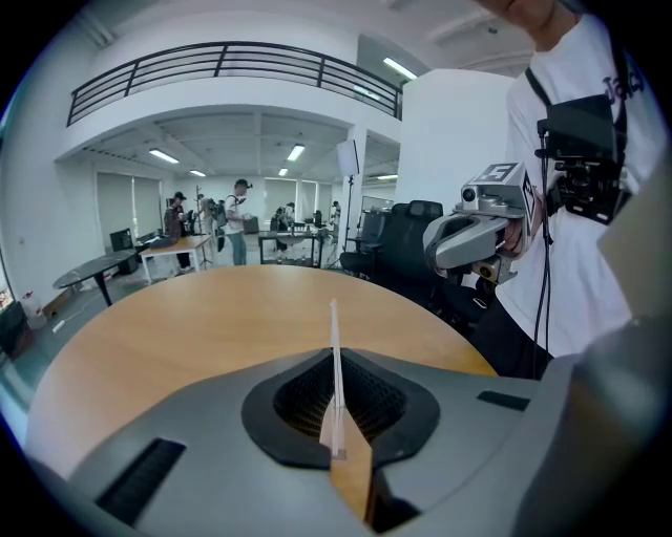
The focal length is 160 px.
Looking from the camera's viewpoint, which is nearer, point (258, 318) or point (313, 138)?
point (258, 318)

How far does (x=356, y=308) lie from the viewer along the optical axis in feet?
1.281

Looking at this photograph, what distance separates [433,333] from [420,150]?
2.542 metres

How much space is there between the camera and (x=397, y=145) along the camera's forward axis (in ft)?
6.976

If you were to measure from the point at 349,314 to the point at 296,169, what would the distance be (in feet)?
16.718

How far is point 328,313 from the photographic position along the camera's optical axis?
367mm

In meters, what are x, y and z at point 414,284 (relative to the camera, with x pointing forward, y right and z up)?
(1.199, 0.642, -0.095)

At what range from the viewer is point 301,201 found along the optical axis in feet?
15.003

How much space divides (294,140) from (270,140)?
0.511m

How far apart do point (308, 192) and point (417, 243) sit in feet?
13.915

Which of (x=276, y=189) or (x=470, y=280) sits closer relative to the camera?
(x=470, y=280)

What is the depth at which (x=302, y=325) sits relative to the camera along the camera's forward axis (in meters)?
0.319

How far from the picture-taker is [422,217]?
1200 millimetres

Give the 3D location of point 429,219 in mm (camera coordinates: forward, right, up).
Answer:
(1153, 783, 437)

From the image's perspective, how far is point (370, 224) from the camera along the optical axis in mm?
1949

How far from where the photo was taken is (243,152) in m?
2.997

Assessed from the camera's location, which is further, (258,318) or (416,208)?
(416,208)

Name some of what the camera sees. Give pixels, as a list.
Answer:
- thin pale card (334, 321)
